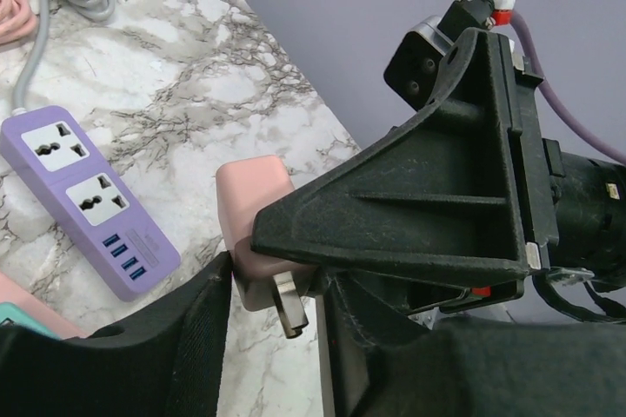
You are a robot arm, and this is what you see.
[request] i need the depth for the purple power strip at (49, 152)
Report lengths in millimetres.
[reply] ~274 millimetres
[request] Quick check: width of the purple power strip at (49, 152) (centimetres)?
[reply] ~5.5 centimetres
